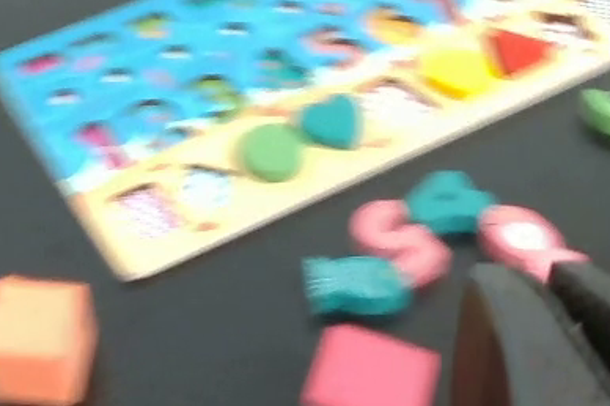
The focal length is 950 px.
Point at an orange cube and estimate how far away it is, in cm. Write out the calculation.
Pixel: (30, 348)
Edges: (24, 404), (38, 279)
Size in pixels = √((38 − 24)² + (404 − 279)²) = 126 px
Physical size ≈ 5.1 cm
Distance from the camera = focal length × physical size / size in pixels = 950 × 5.1 / 126 = 38.5 cm
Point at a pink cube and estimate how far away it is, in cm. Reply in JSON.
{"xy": [370, 387], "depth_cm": 36.2}
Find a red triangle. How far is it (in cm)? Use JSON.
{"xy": [516, 51], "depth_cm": 55.4}
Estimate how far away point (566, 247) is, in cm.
44.3
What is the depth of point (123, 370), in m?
0.413
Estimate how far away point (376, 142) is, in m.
0.503
